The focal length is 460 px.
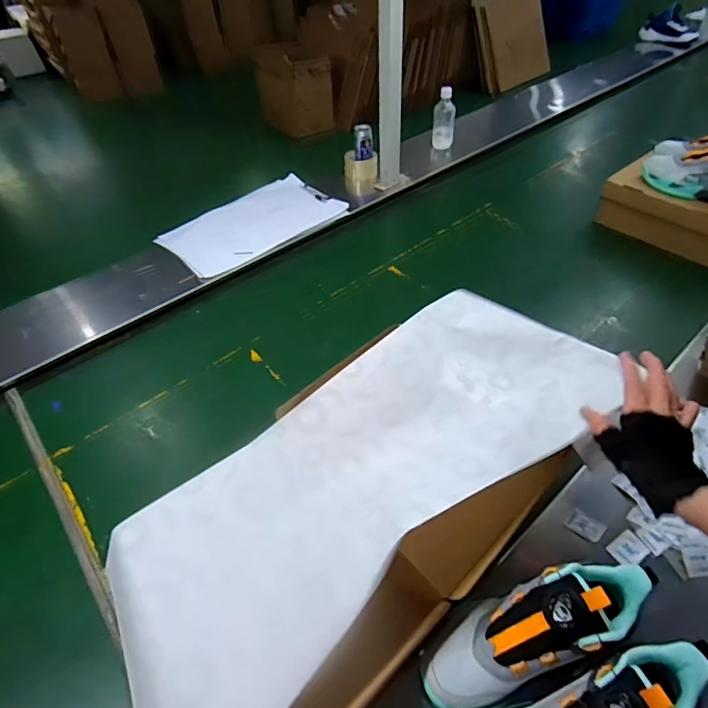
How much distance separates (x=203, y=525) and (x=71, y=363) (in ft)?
1.84

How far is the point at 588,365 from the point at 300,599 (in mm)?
448

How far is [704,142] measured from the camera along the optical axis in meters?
1.11

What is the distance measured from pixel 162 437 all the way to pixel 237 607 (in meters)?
0.40

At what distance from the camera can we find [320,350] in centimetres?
92.0

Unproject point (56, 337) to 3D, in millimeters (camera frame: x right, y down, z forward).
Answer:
(-627, -35, 961)

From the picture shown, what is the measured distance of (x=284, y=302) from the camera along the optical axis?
103.4 centimetres

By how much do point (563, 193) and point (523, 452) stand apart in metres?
1.34

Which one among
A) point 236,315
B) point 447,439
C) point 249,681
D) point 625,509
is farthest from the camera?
point 236,315

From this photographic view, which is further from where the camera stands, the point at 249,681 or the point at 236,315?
the point at 236,315

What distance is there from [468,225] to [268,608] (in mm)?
1090

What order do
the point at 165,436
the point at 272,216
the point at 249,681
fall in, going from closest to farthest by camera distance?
1. the point at 249,681
2. the point at 165,436
3. the point at 272,216

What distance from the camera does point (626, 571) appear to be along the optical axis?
1.566ft

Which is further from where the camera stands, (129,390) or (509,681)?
(129,390)

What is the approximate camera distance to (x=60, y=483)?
0.72 meters

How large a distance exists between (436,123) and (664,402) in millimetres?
1308

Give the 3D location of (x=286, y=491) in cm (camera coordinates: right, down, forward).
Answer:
(-8.7, 17.8, 58.8)

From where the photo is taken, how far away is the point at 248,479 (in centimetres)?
59.8

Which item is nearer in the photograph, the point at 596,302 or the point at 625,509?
the point at 625,509

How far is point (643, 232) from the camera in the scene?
3.829 feet

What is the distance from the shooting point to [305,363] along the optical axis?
890mm

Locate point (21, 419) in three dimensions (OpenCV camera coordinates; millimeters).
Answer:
(-587, 115, 804)

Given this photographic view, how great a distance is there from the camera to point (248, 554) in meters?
0.53
